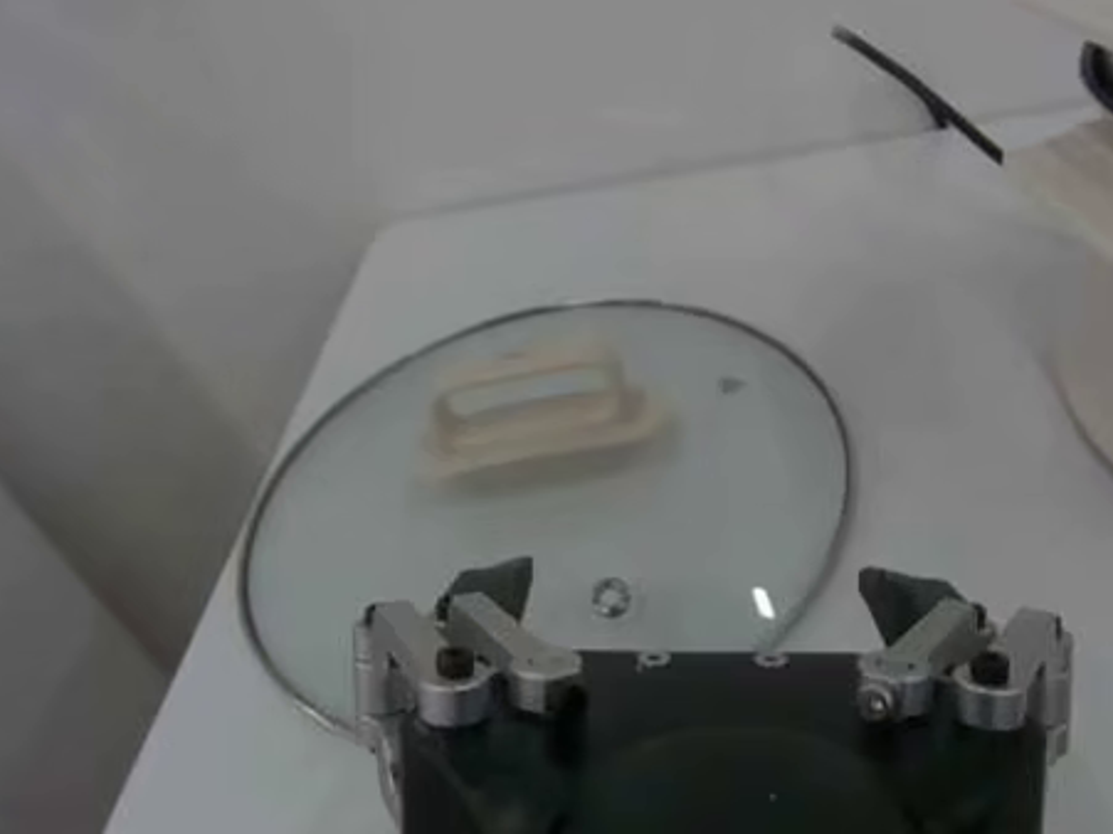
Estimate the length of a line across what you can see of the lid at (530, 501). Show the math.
Physical size ≈ 28.0 cm
Edges: (242, 557), (848, 441)
Size in pixels = sqrt((848 - 242)^2 + (557 - 441)^2) = 617 px
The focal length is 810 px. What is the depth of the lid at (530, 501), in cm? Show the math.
Depth = focal length * physical size / size in pixels = 810 * 28.0 / 617 = 36.8 cm
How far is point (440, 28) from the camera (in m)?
0.56
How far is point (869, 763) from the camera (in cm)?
13.4
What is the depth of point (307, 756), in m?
0.29
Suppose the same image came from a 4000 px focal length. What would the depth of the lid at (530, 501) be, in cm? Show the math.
Depth = focal length * physical size / size in pixels = 4000 * 28.0 / 617 = 181.5 cm
